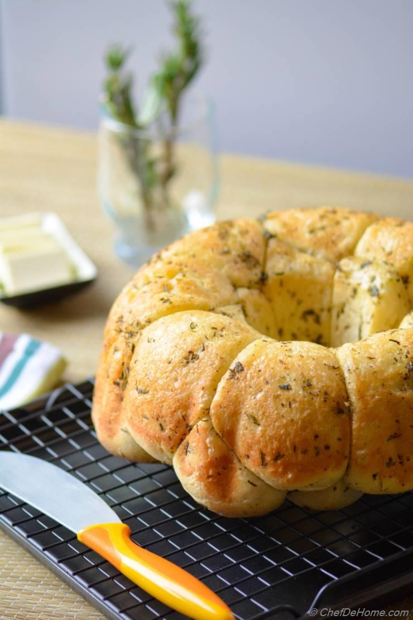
* **the glass vase at (157,180) width across:** 8 centimeters
* **the bread roll at (286,414) width across:** 6 centimeters
* **nearer item, the bread roll at (286,414) vs the glass vase at (157,180):** The bread roll
